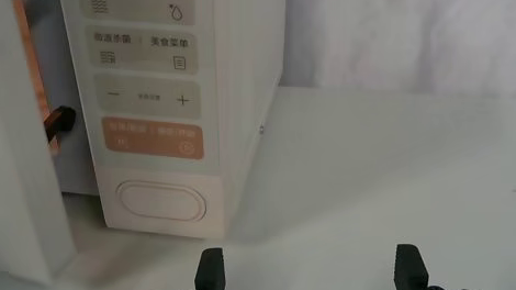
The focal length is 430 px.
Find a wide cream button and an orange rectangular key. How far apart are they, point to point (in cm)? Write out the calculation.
Wide cream button: at (160, 205), depth ≈ 26.9 cm
Orange rectangular key: at (154, 137), depth ≈ 24.4 cm
Difference across the image ≈ 4.4 cm
Depth difference = 26.9 − 24.4 = 2.5 cm
Straight-line distance = √(difference across the image² + depth difference²) = √(4.4² + 2.5²) = 5.1 cm
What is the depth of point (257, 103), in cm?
35.7
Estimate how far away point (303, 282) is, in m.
0.271
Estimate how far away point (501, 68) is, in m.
0.581
